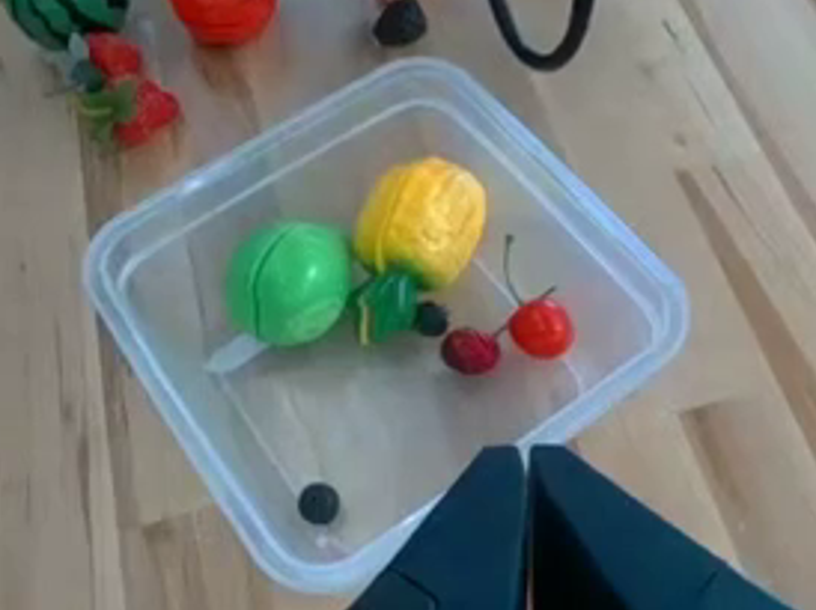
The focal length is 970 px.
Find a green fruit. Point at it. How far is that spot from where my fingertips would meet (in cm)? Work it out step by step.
Where the fingertips would meet: at (526, 487), depth ≈ 10.9 cm
Green fruit: at (290, 278), depth ≈ 37.7 cm
Forward = object depth - fingertip depth = 37.7 - 10.9 = 26.8 cm
Right of the fingertips ≈ -6.6 cm
Down from the fingertips ≈ -3.6 cm
Total distance = √(forward² + right² + down²) = √(26.8² + (-6.6)² + (-3.6)²) = 27.8 cm
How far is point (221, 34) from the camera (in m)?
0.48
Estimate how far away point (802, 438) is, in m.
0.38
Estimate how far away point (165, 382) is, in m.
0.40
